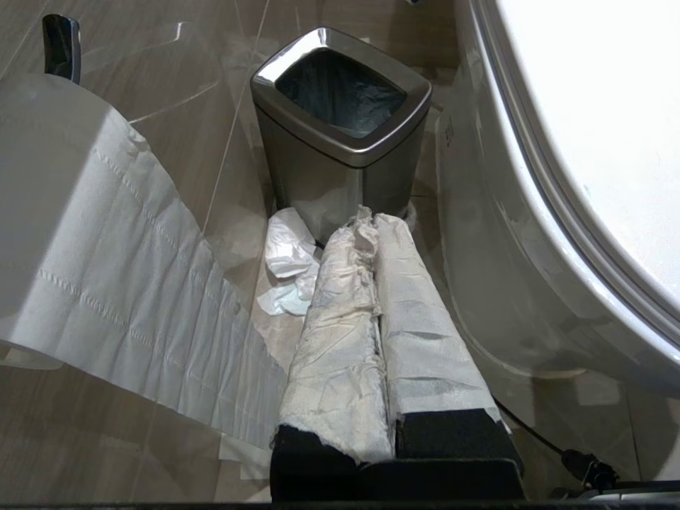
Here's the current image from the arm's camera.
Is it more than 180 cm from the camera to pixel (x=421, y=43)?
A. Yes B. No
B

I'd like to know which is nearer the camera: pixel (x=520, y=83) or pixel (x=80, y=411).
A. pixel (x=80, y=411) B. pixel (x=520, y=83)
A

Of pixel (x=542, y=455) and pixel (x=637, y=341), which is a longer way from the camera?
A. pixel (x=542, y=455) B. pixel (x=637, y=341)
A

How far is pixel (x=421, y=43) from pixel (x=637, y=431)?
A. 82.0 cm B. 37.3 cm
A

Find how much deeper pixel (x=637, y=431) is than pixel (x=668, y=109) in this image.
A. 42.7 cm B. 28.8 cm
B

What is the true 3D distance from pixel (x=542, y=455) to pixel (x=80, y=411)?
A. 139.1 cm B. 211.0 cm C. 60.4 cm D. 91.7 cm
C

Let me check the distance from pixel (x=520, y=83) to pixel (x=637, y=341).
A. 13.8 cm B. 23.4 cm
B

